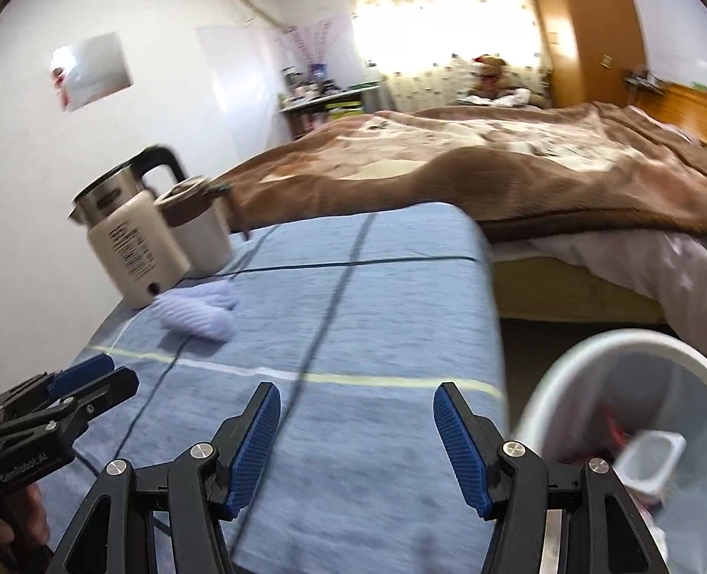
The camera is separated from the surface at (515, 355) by 54.2 centimetres.
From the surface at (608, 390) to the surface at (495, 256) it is 35.8 centimetres.
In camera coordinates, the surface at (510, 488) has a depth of 5.9 centimetres.
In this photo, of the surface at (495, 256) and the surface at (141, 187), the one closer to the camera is the surface at (141, 187).
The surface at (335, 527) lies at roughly 13.6 centimetres from the camera.
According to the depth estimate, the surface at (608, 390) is 19.4 centimetres from the camera.
